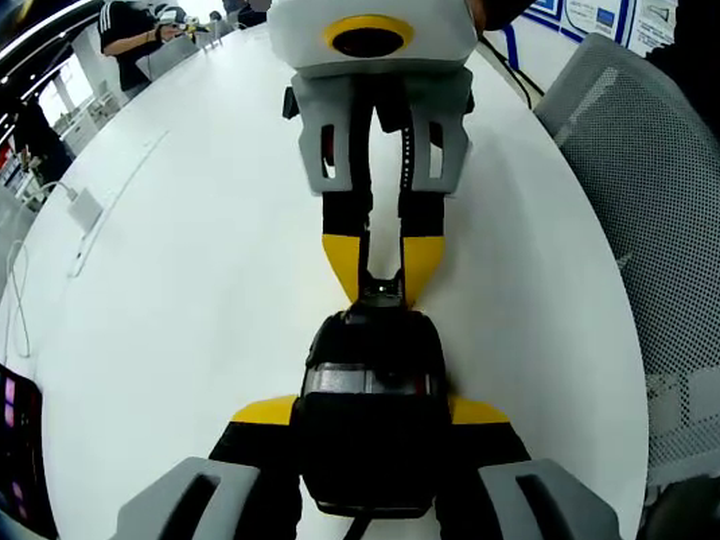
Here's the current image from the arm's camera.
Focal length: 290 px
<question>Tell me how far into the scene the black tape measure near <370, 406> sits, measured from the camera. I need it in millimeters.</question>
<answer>64</answer>
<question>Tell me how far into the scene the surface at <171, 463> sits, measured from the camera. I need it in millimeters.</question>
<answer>134</answer>
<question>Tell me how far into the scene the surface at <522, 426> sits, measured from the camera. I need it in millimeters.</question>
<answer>136</answer>
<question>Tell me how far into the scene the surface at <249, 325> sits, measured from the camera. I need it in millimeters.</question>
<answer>187</answer>
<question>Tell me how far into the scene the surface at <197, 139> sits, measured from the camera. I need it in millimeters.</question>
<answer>336</answer>
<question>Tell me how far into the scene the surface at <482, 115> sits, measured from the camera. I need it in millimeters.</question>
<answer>286</answer>
